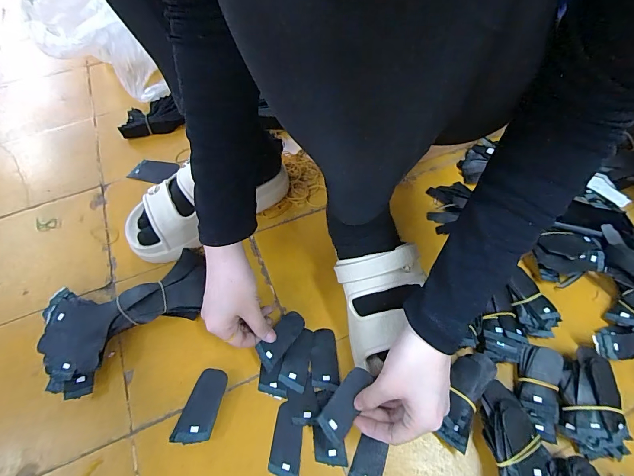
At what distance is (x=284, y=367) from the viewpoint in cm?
41.2

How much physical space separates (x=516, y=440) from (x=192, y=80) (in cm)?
46.9

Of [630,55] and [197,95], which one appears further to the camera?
[197,95]

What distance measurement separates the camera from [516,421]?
0.356 meters

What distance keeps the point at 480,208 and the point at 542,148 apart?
0.062 m

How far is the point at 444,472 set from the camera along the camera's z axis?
357 mm

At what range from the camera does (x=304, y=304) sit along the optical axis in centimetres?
46.2

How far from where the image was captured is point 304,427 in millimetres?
380

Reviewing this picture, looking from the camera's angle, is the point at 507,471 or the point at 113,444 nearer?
the point at 507,471

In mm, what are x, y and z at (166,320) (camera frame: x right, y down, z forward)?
(-195, 107, 448)

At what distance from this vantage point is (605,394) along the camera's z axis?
0.363 metres

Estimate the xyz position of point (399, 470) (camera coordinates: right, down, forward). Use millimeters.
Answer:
(86, 241, 359)

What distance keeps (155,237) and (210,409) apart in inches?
9.03

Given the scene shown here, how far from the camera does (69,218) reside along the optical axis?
0.544 meters

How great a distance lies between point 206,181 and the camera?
351 millimetres

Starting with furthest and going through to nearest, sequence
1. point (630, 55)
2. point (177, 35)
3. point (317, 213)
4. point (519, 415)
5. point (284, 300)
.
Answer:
point (317, 213), point (284, 300), point (519, 415), point (177, 35), point (630, 55)

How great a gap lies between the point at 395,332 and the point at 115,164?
55.3 cm

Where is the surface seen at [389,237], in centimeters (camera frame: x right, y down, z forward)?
(8.9, -0.1, 42.2)

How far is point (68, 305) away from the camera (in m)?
0.424

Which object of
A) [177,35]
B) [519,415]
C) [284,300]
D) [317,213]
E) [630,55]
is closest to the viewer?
[630,55]

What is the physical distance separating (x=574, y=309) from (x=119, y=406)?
1.856 ft

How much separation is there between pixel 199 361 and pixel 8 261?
341mm

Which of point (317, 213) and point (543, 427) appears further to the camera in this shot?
point (317, 213)
